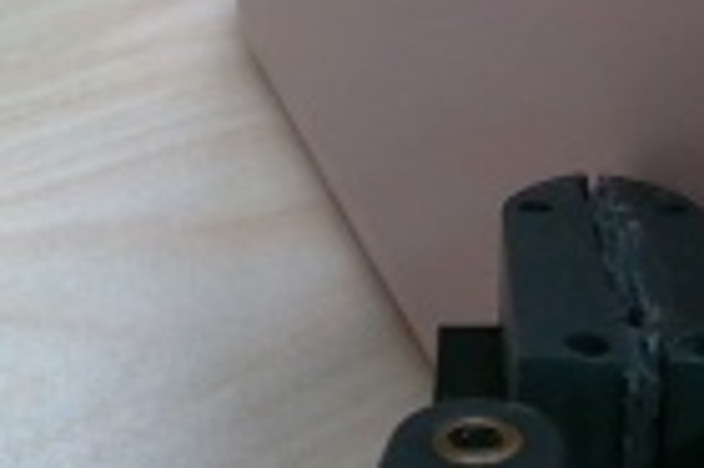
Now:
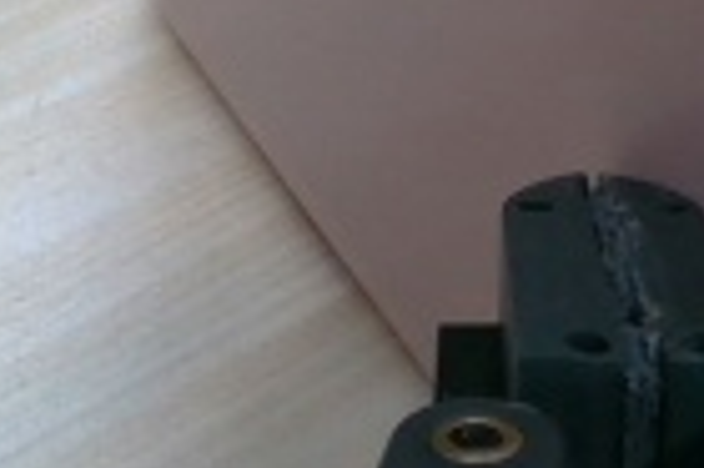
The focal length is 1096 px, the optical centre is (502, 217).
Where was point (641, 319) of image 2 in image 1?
on the gripper
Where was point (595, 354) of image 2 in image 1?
on the gripper
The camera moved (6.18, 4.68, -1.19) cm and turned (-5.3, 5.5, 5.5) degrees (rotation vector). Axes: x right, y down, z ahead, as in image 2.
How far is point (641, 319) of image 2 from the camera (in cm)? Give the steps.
Same point in image 1: it moves with the camera, so can't triangulate
Depth by eye ≈ 8.6 cm
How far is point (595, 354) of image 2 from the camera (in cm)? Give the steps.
Same point in image 1: it moves with the camera, so can't triangulate
Depth by eye ≈ 8.2 cm
